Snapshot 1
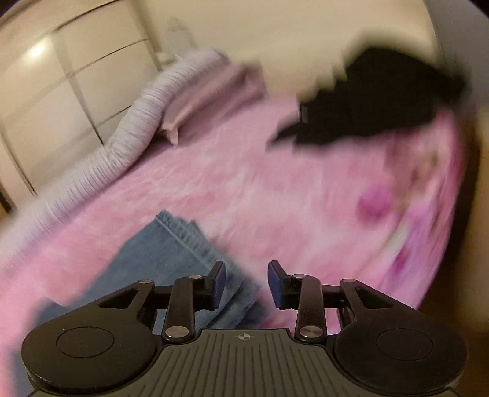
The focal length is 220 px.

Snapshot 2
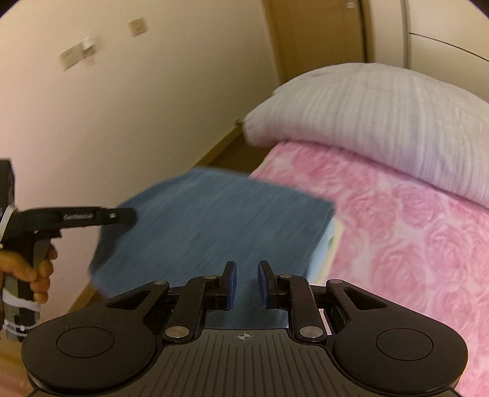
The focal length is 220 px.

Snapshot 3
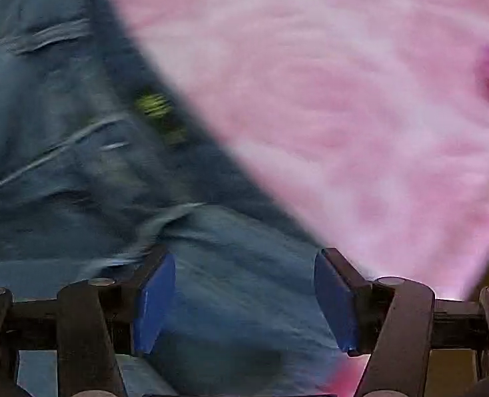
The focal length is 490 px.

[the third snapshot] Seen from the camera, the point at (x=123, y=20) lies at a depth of 0.329 m.
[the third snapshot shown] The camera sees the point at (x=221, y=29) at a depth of 0.322 m.
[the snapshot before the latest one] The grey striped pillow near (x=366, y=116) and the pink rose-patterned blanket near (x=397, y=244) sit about 0.311 m from each other.
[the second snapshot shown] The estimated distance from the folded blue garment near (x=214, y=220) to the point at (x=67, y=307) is 1.397 m.
